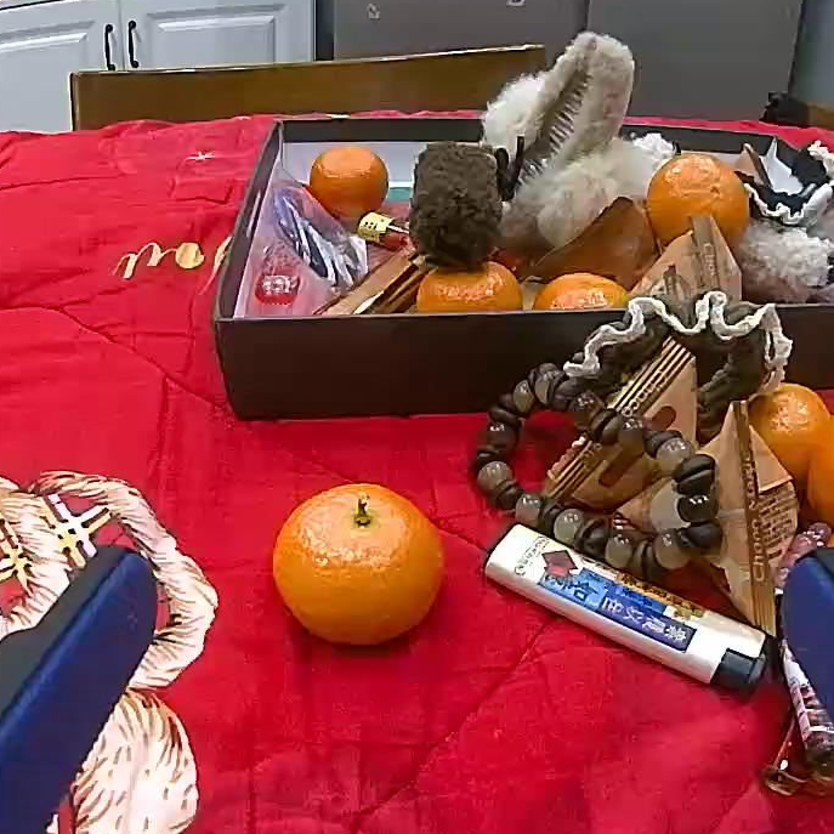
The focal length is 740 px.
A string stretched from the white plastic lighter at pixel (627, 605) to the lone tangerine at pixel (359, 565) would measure 7.0 centimeters.
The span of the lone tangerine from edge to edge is 4.2 centimeters.
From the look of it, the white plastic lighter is 18.0 centimeters from the camera.
